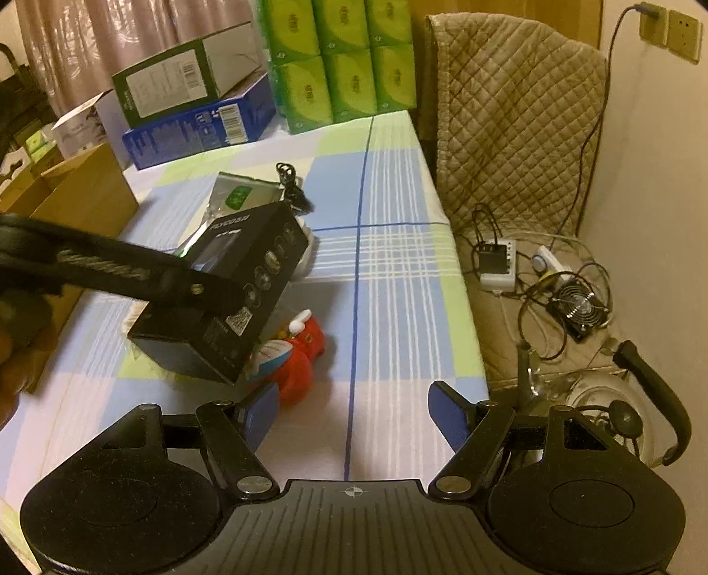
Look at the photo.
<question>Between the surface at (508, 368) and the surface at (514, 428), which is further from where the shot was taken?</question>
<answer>surface at (508, 368)</answer>
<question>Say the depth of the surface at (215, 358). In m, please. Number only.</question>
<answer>0.174</answer>
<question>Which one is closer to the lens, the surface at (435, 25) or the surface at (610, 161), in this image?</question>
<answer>surface at (435, 25)</answer>
